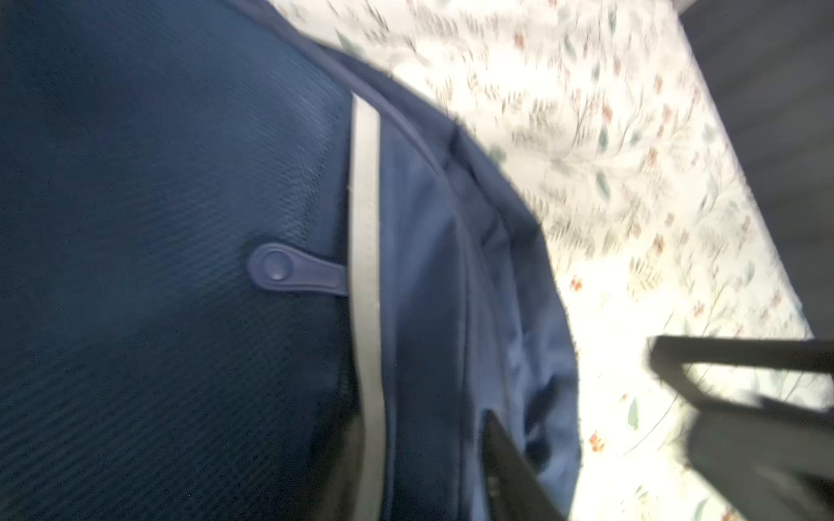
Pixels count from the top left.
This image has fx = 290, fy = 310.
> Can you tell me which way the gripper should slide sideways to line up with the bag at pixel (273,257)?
left
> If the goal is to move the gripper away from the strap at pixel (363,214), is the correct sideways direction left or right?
right
